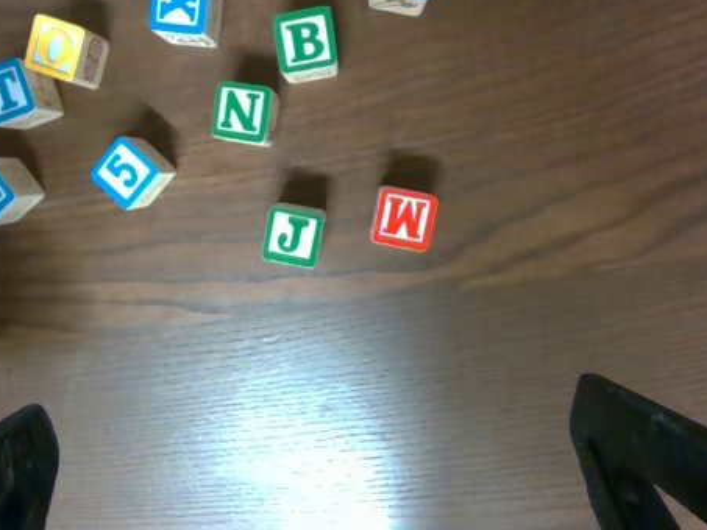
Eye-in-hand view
(1) In the wrist camera image, does the green picture cube at (303, 28) need to be moved right or left to be at the blue-faced cube at (184, 10)?
Solution: left
(2) Left or right: which way does the yellow cube at (67, 49) travel to reach the blue-faced cube at (184, 10) in this shot?
Solution: right
(3) Left or right: which lateral move takes the gripper toward the green-topped cube at (247, 103)?
Solution: left
(4) Toward the blue-faced cube at (184, 10), does the green-topped cube at (247, 103) need to move up or down in the image?
Solution: up
